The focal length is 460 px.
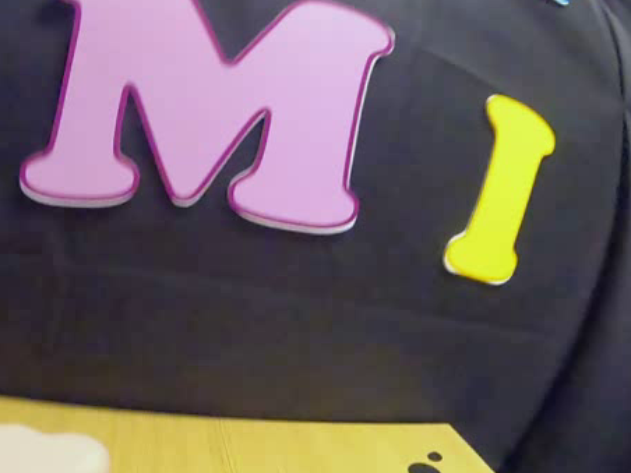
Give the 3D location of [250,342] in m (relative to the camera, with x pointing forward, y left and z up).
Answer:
(0.537, 0.079, -0.149)

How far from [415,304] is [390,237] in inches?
4.75

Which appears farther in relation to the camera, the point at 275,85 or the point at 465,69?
the point at 465,69

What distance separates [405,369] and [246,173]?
0.40 metres

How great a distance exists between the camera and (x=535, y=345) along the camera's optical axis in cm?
73.6

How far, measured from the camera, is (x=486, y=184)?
0.58 metres

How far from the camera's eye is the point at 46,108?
1.203 ft

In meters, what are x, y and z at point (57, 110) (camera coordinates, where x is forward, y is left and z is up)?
(0.370, 0.231, 0.154)

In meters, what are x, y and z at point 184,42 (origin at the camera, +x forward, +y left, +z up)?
(0.402, 0.108, 0.228)

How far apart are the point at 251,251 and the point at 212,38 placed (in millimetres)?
267

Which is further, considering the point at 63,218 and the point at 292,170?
the point at 292,170

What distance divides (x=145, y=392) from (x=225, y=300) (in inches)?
7.27

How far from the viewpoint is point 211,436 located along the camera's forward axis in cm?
52.6

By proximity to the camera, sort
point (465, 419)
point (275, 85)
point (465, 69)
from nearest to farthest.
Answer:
point (275, 85) < point (465, 69) < point (465, 419)

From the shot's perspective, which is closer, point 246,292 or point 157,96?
point 157,96

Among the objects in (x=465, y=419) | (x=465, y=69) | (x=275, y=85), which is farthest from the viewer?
(x=465, y=419)

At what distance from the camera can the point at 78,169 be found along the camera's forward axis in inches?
15.47

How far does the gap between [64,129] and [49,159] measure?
1.51 inches

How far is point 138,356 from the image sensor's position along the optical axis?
49.1 centimetres

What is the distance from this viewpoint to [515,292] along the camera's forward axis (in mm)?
668

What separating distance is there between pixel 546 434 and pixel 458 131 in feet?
2.22

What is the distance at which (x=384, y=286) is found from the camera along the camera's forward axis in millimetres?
572

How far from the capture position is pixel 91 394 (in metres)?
0.49
